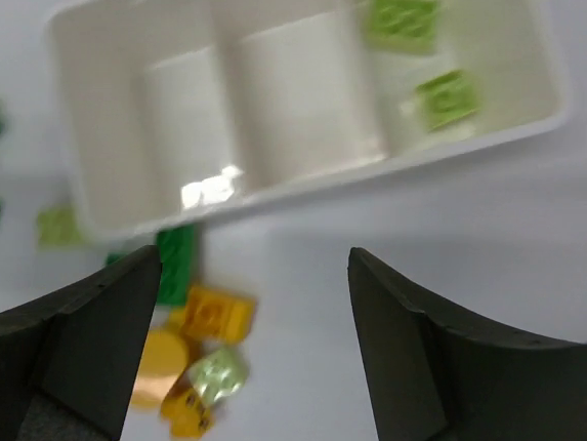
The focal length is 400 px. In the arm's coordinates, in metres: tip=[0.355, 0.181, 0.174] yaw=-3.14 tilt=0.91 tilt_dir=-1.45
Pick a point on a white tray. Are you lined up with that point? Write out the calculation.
White tray: pixel (310, 182)
Going straight down, the gripper lands at: (293, 236)
Gap right in the picture ≈ 0.018 m
Gap up in the picture ≈ 0.033 m
Picture right, in the arm's axes = (cos(yaw), sin(yaw)) = (cos(-3.14), sin(-3.14)) = (-1.000, -0.002)
Picture up, in the arm's axes = (-sin(yaw), cos(yaw)) = (0.002, -1.000)
Move = gap right × picture right + gap up × picture up = 0.018 × (-1.000, -0.002) + 0.033 × (0.002, -1.000) = (-0.018, -0.033) m
Goal = tip + move = (0.355, 0.181) + (-0.018, -0.033) = (0.337, 0.148) m
Length of the move = √((-0.018)² + (-0.033)²) = 0.038 m
Lined up (within 0.02 m)? 0.038 ≥ 0.02, so no
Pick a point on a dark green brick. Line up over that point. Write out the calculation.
Dark green brick: pixel (175, 264)
Going straight down, the gripper lands at: (293, 236)
Gap right in the picture ≈ -0.084 m
Gap up in the picture ≈ -0.020 m
Picture right, in the arm's axes = (cos(yaw), sin(yaw)) = (cos(-3.14), sin(-3.14)) = (-1.000, -0.002)
Picture up, in the arm's axes = (-sin(yaw), cos(yaw)) = (0.002, -1.000)
Move = gap right × picture right + gap up × picture up = -0.084 × (-1.000, -0.002) + (-0.020) × (0.002, -1.000) = (0.084, 0.020) m
Goal = tip + move = (0.355, 0.181) + (0.084, 0.020) = (0.439, 0.201) m
Length of the move = √(0.084² + 0.020²) = 0.086 m
Lined up already (within 0.02 m)? 0.086 ≥ 0.02, so no
